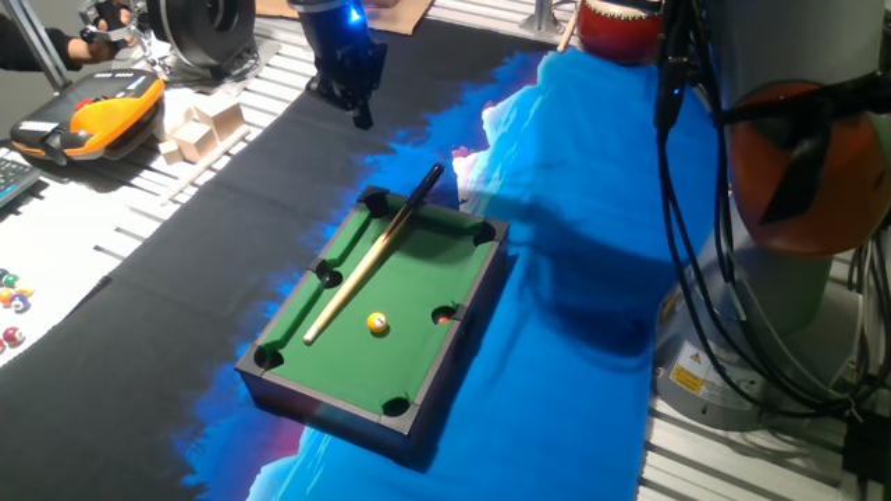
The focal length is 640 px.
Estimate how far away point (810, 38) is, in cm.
44.4
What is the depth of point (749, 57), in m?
0.47
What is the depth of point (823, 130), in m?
0.46
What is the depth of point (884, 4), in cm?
43.4
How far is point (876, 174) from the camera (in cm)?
46.1
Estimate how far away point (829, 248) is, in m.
0.49
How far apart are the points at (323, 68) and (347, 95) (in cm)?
6.6
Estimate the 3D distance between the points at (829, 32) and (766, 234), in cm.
15.4
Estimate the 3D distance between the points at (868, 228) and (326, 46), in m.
0.55
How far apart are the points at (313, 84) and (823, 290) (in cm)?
56.0
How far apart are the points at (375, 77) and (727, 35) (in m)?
0.44
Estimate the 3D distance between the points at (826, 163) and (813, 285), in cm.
11.1
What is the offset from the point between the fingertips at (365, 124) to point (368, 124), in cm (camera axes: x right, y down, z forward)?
0.5, 0.2, -1.1
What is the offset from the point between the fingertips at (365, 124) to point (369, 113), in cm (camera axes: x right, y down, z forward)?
0.7, -1.1, -1.7
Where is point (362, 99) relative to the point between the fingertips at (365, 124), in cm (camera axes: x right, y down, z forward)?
0.0, -2.7, -2.7
